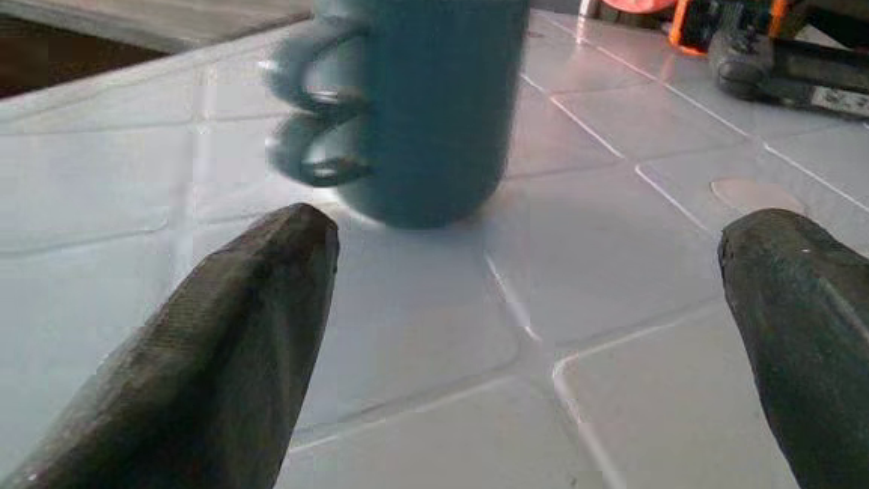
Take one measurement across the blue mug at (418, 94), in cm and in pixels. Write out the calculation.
Real size ≈ 8.4 cm
Edge pixels: (264, 71), (514, 109)
Size in pixels = √((514 − 264)² + (109 − 71)²) = 253 px
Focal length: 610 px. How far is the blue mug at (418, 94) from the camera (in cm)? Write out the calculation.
Depth = focal length × real size ÷ size in pixels = 610 × 8.4 ÷ 253 = 20.3 cm
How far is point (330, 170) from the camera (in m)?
0.200
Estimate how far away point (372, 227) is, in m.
0.232
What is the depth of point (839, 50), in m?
0.451
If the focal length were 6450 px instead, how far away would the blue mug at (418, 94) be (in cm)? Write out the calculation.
Depth = focal length × real size ÷ size in pixels = 6450 × 8.4 ÷ 253 = 214.2 cm
